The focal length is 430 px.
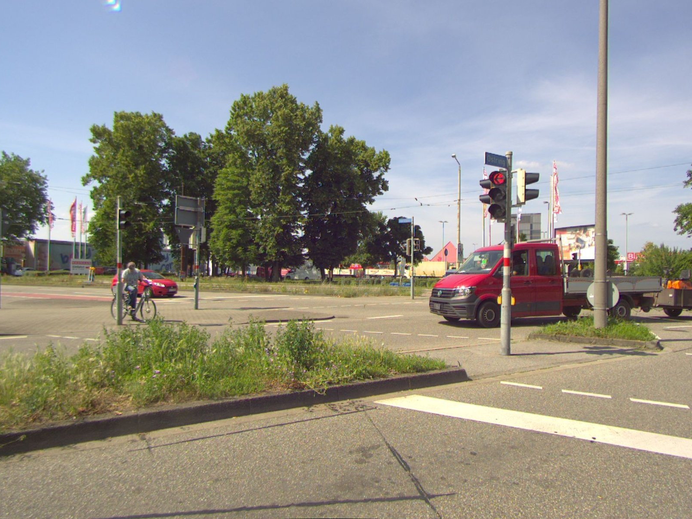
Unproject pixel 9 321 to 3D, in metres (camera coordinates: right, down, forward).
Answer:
(-9.02, 1.59, 11.14)

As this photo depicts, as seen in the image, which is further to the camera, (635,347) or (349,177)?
(349,177)

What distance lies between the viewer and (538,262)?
1210 centimetres

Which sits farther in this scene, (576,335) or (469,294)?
(469,294)

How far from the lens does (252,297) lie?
2105cm

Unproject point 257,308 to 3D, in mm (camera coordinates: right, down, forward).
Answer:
(-3315, 1743, 15756)

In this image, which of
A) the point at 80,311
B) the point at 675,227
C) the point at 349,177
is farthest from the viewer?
the point at 349,177

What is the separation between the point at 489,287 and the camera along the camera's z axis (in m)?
11.7

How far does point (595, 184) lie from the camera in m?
9.01

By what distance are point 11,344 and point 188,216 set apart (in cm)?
966

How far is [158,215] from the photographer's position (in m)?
54.8

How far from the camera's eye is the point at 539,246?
40.1 ft

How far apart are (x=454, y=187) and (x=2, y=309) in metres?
32.5

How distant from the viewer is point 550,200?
41767 mm

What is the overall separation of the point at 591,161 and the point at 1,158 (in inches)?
3727

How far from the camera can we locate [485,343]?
836cm

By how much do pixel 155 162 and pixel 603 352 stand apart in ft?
235

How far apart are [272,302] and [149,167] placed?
47.3 meters

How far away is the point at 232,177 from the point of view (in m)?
51.5

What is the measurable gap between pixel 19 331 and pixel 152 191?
52.9m

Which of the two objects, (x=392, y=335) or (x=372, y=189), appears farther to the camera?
(x=372, y=189)

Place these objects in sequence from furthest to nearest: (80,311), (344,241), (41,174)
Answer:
1. (41,174)
2. (344,241)
3. (80,311)

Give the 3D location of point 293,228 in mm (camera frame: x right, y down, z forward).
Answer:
(-6091, -3460, 48547)
